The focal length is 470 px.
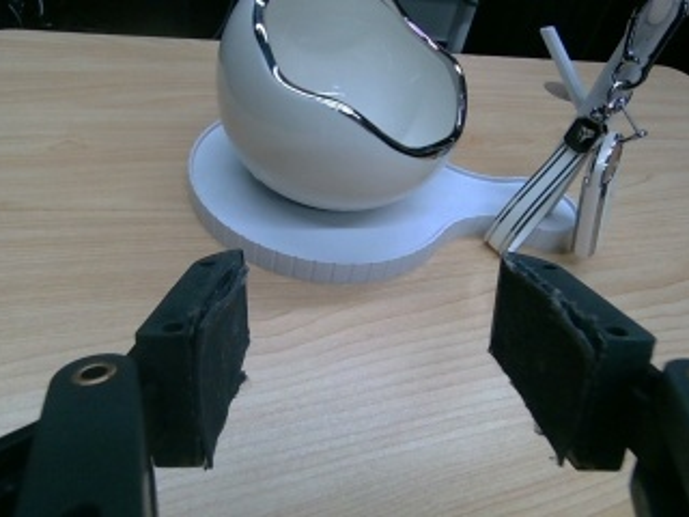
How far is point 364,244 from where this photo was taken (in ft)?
0.848

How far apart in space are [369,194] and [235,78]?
8.3 cm

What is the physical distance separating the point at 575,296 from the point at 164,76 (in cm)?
38.2

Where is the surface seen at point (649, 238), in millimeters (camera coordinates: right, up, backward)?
(216, 15, -338)

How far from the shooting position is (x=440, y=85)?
0.907 ft

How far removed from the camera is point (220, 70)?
0.734ft

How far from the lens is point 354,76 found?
29.7 centimetres

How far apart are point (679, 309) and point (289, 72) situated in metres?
0.279

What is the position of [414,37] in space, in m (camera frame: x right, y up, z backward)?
(0.041, 0.131, -0.278)

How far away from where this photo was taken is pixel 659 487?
0.065m

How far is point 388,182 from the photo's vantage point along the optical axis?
9.08 inches

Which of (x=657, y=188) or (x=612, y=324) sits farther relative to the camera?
(x=657, y=188)

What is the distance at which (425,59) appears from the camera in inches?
11.01

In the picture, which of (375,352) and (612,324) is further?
(375,352)

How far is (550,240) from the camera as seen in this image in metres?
0.303

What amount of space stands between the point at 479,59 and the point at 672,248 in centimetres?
30.6

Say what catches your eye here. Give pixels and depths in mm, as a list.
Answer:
- keys (597, 192): 258 mm
- bowl (334, 119): 202 mm
